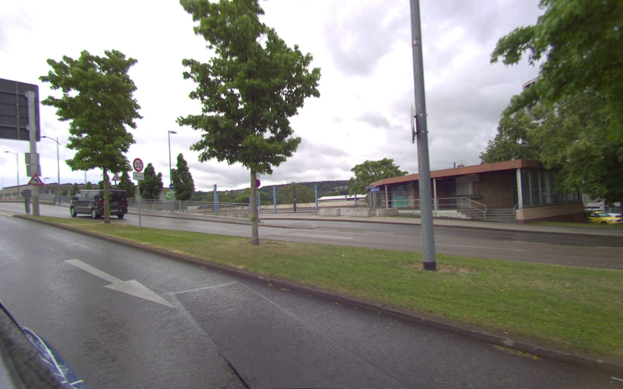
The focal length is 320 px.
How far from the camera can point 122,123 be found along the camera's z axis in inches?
584

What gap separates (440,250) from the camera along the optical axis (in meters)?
10.6

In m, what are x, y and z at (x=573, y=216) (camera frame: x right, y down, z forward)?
(18.67, 1.54, 22.62)

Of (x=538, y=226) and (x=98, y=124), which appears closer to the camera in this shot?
(x=98, y=124)

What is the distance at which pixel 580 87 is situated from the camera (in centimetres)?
487

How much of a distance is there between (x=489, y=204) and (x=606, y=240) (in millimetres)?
10612

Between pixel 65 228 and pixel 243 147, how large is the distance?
1003cm

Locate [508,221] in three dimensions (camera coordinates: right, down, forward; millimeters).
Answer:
(12625, 1724, 20286)

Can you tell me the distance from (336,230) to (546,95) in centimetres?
1287

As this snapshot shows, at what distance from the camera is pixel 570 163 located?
18.1 metres

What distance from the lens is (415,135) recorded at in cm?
634

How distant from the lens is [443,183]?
31.1m

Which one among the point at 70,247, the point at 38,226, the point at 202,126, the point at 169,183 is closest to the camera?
the point at 202,126

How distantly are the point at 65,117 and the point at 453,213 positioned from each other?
23810mm

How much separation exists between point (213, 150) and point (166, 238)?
11.9 feet

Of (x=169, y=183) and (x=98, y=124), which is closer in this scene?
(x=98, y=124)

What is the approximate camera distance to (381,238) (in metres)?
13.8

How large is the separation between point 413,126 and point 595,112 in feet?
58.9

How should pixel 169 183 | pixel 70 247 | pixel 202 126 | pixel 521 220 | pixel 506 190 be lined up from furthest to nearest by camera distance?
pixel 169 183, pixel 506 190, pixel 521 220, pixel 70 247, pixel 202 126

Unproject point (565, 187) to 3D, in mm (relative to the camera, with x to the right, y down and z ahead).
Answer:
(15232, -328, 19024)

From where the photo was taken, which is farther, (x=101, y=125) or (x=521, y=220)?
(x=521, y=220)

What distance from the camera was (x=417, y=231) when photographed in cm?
1761

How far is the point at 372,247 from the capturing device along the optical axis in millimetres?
10845
